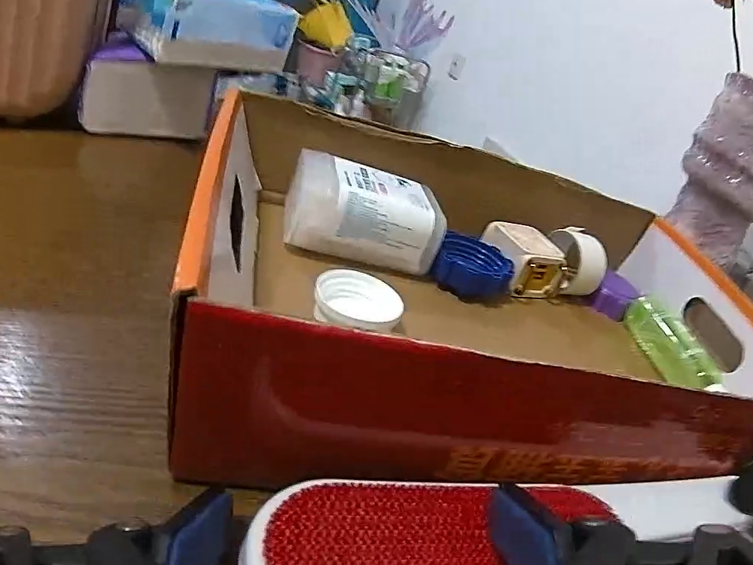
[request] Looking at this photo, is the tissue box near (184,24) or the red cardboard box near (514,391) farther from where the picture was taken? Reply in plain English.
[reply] That would be the tissue box.
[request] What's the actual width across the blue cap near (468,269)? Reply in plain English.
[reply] Looks like 0.046 meters.
